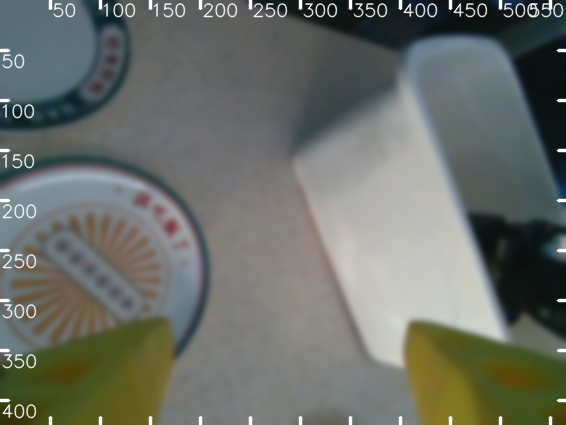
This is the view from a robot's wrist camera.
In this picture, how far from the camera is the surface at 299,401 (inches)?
13.6 inches.
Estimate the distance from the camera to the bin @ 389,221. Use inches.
12.0 inches.
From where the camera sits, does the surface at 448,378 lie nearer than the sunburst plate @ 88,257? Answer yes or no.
Yes.
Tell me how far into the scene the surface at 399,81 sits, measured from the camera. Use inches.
9.8 inches.
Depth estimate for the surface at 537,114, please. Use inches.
22.9 inches.
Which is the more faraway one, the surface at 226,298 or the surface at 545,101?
The surface at 545,101.
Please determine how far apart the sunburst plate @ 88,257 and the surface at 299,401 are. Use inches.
9.6 inches.
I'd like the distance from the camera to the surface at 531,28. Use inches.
22.1 inches.
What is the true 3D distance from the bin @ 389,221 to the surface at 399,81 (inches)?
4.7 inches.
